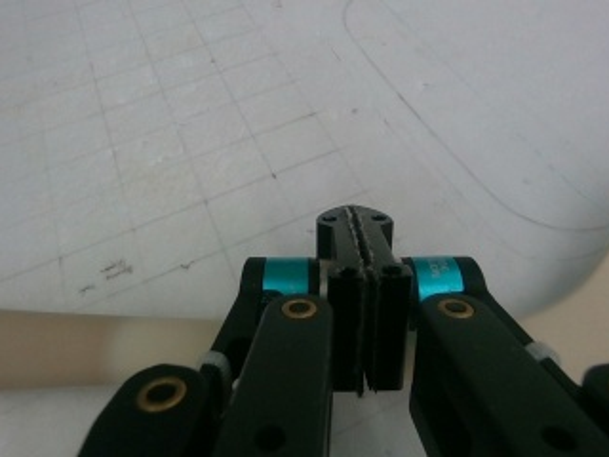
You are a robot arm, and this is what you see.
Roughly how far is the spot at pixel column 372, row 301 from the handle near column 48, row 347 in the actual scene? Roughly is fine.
3 in
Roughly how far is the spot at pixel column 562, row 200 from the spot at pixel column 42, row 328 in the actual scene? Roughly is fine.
6 in
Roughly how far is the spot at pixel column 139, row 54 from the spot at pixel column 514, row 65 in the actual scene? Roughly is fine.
6 in
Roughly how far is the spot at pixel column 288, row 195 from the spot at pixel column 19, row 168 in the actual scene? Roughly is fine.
4 in
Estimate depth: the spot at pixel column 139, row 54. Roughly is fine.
7 in
